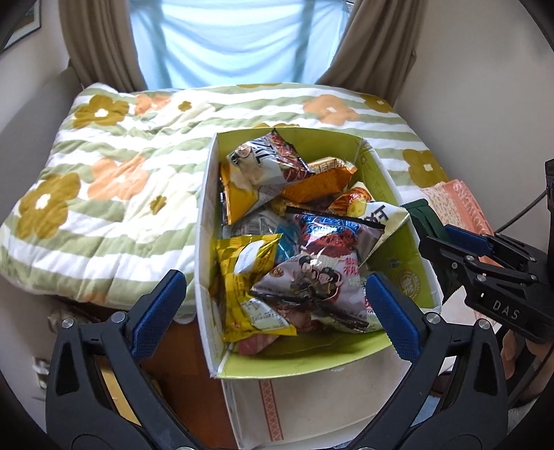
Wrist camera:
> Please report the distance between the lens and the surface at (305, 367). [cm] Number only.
15
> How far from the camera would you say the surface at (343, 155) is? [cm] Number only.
35
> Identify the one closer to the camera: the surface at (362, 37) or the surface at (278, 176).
surface at (278, 176)
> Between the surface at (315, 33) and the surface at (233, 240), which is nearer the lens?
surface at (233, 240)
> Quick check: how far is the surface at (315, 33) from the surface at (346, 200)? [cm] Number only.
136
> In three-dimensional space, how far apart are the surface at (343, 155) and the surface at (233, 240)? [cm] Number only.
24
